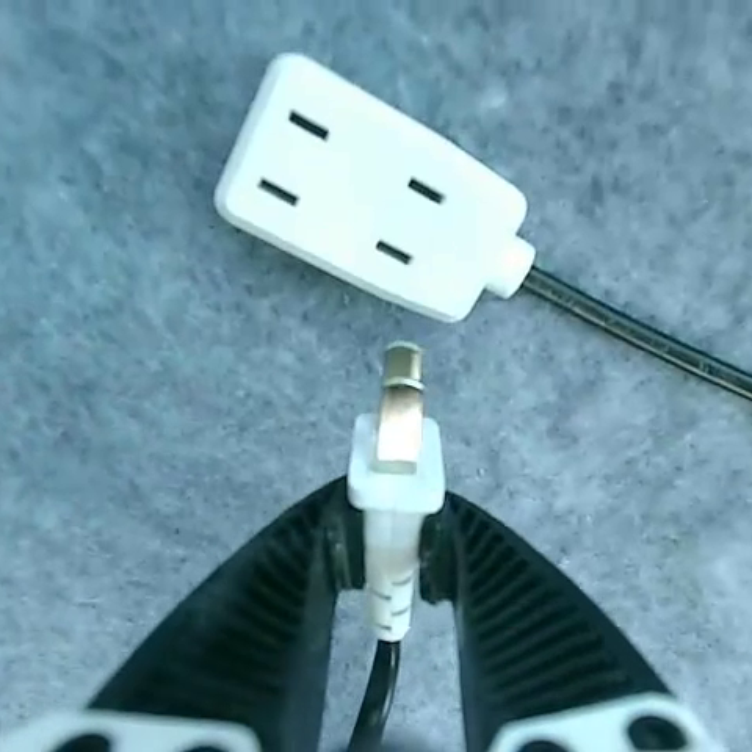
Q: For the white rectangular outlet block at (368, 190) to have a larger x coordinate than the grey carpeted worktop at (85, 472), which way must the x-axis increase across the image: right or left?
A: right
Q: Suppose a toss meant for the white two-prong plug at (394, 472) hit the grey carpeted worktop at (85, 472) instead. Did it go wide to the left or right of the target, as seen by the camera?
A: left
